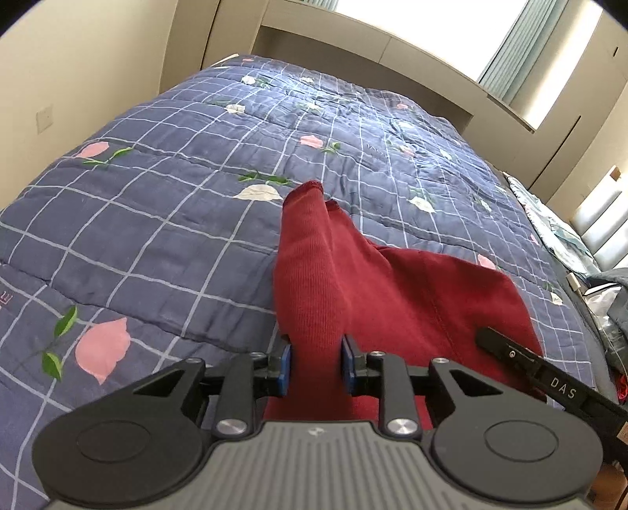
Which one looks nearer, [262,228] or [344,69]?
[262,228]

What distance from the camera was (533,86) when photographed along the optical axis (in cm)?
137.9

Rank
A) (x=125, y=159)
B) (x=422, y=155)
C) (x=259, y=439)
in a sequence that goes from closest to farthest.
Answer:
(x=259, y=439), (x=125, y=159), (x=422, y=155)

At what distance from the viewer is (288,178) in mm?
367

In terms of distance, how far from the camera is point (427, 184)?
54.3 centimetres

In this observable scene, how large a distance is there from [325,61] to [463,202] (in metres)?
1.49

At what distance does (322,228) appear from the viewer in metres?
0.19

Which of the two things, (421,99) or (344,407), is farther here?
(421,99)

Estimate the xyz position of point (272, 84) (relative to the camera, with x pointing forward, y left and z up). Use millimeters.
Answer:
(658, 122, 509)

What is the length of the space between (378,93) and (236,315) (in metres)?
1.14

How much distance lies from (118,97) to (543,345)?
1.81 m

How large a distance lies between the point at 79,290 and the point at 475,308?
0.35 meters

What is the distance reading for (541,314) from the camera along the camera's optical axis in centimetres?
39.4

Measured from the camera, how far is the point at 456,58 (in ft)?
4.92

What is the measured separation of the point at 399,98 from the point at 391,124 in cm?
34.1

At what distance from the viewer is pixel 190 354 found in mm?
185

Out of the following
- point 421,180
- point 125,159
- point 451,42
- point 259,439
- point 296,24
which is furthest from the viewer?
point 451,42

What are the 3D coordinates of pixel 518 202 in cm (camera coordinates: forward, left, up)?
(95.4, -81.6, 28.8)

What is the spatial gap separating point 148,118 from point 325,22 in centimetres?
138.4

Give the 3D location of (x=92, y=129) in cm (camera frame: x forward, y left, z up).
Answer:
(92.0, 105.3, 67.0)

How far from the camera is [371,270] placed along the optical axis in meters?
0.26

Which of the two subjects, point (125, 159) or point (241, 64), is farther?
point (241, 64)

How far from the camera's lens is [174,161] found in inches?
12.14
